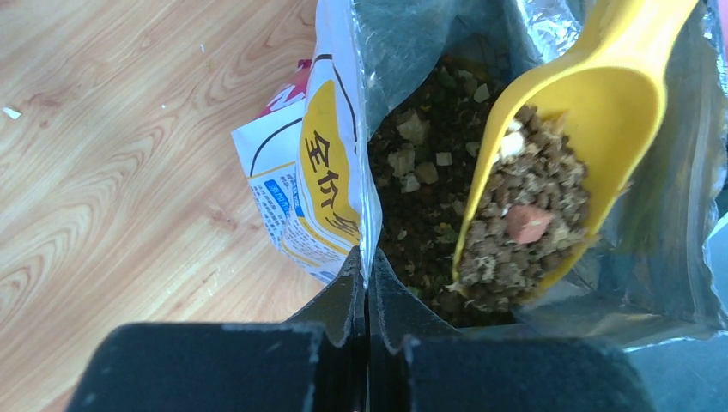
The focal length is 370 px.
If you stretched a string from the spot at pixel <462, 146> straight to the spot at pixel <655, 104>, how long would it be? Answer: around 17.4 cm
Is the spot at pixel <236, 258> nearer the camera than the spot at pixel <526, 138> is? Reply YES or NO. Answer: NO
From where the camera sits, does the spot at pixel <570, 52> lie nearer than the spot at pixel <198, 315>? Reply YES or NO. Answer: YES
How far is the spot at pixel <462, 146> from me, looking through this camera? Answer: around 29.7 cm
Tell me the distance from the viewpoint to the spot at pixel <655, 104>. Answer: around 12.5 cm
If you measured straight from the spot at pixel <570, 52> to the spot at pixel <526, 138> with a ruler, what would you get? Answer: around 3.7 cm
